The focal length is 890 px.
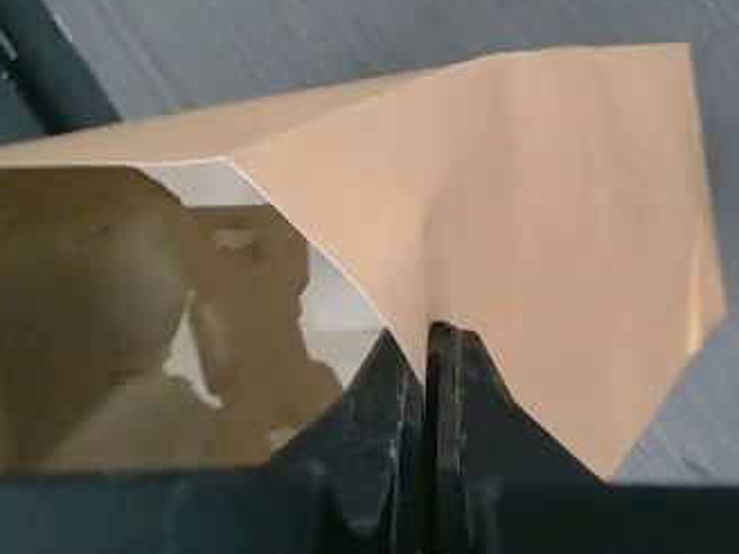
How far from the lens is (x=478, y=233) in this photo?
175 millimetres

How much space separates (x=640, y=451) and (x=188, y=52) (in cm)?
31.6

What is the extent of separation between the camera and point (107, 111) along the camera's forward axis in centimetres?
50.0

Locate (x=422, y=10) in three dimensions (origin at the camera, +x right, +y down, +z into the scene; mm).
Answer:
(27, -136, 444)

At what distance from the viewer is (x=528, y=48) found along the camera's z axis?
1.420 ft

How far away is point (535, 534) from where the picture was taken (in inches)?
1.35

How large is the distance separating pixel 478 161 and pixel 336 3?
0.300 metres

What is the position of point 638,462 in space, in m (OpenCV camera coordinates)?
(0.138, 0.095, 0.443)

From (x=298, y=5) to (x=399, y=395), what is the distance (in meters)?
0.387

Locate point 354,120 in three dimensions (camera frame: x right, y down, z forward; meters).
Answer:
(-0.002, -0.028, 0.155)

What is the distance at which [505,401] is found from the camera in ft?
0.348

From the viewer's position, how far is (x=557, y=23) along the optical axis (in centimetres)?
42.8

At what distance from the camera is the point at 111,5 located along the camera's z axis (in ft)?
1.595

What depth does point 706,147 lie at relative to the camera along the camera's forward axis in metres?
0.418

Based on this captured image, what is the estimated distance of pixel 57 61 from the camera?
1.660 ft
